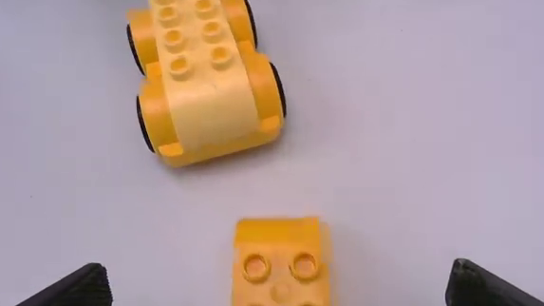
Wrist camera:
**Question:** Figure out the distance from the fingertips to the block at <282, 295>.
[1] 2.4 centimetres
[2] 3.4 centimetres
[3] 4.9 centimetres
[4] 7.2 centimetres
**Answer:** [1] 2.4 centimetres

